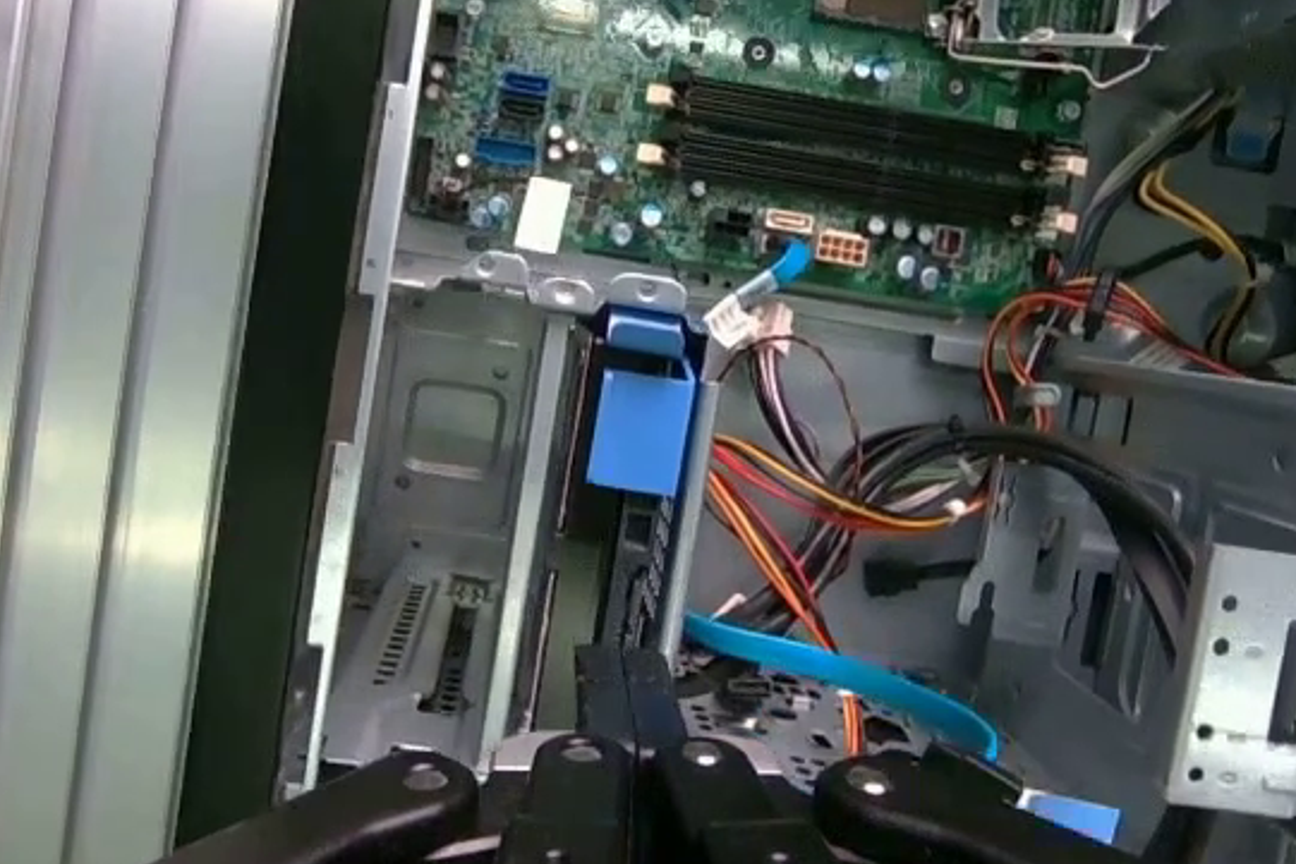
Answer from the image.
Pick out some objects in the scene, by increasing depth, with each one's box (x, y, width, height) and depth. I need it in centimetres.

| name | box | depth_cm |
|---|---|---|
| blue flat cable | [685, 613, 316, 148] | 22.8 |
| black cable bundle | [865, 426, 330, 230] | 26.7 |

